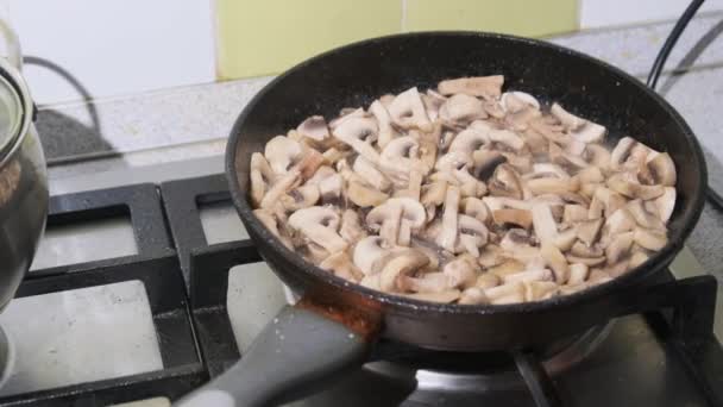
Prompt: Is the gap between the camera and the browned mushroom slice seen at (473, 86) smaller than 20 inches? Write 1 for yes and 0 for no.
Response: 0

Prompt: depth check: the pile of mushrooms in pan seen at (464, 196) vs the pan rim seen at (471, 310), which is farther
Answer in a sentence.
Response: Between the pile of mushrooms in pan seen at (464, 196) and the pan rim seen at (471, 310), the object deeper in the scene is the pile of mushrooms in pan.

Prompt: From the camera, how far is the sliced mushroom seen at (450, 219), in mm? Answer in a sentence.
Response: The depth of the sliced mushroom seen at (450, 219) is 875 millimetres.

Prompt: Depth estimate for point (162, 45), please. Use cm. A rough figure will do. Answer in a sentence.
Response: Looking through the camera, point (162, 45) is about 99 centimetres away.

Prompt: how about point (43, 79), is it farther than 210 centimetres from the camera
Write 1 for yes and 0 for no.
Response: 0

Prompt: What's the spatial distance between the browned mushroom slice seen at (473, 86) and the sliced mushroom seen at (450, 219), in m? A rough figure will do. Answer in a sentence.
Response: A straight line from the browned mushroom slice seen at (473, 86) to the sliced mushroom seen at (450, 219) would be 0.13 metres long.

